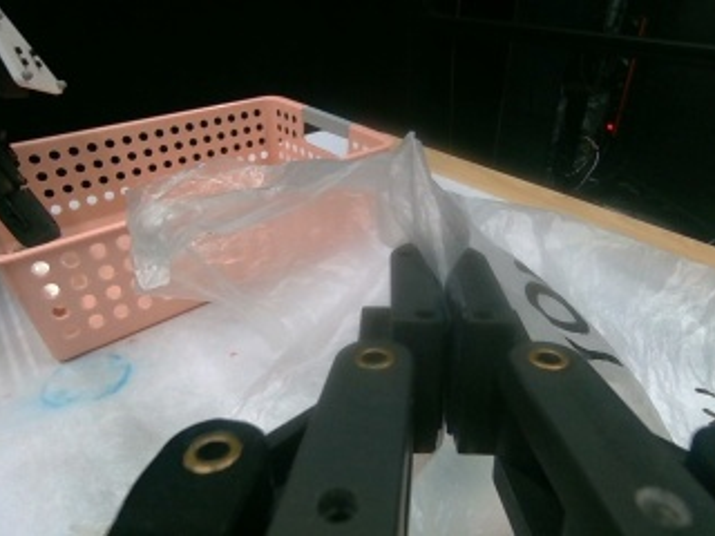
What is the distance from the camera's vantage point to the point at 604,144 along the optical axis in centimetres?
184.5

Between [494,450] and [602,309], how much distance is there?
0.261 metres

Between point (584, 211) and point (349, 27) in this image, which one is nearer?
point (584, 211)

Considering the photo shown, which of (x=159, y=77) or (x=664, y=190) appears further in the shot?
(x=664, y=190)

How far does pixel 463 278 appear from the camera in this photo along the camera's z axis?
0.300 feet

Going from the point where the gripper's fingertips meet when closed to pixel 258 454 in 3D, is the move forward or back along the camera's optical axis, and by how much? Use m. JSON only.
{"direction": "back", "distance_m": 0.054}

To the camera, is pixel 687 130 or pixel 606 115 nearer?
pixel 687 130

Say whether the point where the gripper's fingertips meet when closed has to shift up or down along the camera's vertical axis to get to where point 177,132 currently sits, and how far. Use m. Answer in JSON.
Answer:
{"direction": "up", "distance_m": 0.144}

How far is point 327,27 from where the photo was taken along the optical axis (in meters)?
1.161

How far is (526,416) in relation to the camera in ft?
0.208

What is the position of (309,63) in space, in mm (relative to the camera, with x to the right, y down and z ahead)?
(-111, -483, 1157)

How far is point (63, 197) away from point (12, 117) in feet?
1.399

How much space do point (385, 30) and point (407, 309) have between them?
4.495ft

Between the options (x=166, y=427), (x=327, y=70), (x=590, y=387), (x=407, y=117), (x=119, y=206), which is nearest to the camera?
(x=590, y=387)

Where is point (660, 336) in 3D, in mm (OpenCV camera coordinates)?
(186, 42, 284)

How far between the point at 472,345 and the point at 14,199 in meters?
0.382

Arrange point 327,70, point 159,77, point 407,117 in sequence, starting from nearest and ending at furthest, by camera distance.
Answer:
point 159,77 → point 327,70 → point 407,117

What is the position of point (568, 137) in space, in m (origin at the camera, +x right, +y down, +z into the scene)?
(0.818, -0.506, 1.818)

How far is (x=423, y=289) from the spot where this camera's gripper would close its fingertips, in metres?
0.021

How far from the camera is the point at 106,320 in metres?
0.322

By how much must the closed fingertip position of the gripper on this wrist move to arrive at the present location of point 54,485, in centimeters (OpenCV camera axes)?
(-16.3, 9.9, 13.3)

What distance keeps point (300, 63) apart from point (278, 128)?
0.667 metres

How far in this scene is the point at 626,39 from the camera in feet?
3.153

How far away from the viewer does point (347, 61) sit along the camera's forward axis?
1.243 metres

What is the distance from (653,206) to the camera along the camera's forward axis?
67.55 inches

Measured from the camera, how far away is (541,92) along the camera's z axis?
1588mm

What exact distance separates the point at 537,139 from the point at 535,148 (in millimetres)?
32
